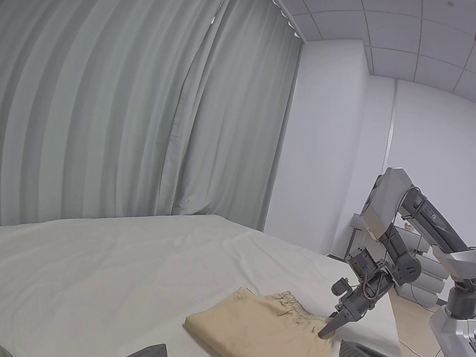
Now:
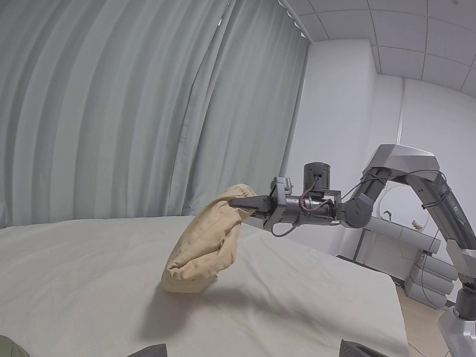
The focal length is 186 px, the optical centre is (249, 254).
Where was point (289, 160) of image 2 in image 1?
[280, 160]
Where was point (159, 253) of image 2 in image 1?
[146, 253]
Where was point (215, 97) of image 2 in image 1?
[206, 96]
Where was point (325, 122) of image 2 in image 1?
[316, 122]
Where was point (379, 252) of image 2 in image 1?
[370, 251]
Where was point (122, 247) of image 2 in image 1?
[109, 247]
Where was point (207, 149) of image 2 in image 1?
[197, 148]
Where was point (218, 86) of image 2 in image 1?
[210, 84]
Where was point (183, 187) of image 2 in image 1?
[173, 186]
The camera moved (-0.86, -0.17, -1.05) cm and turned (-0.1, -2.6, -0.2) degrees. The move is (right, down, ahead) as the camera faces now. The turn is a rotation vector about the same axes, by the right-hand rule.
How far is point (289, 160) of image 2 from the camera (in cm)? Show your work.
Match in image 1: (280, 160)
Lens distortion: too large to triangulate
Depth ≈ 203.7 cm
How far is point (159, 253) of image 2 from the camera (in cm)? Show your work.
Match in image 1: (146, 253)
Lens distortion: too large to triangulate
Depth ≈ 64.5 cm
